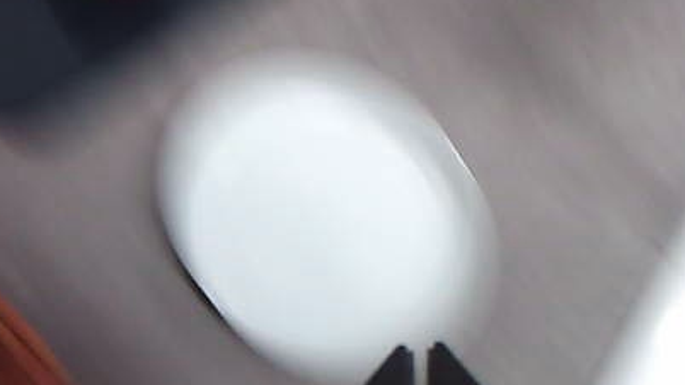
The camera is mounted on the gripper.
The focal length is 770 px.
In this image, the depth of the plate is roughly 0.48 metres.
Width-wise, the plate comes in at 0.18 metres.
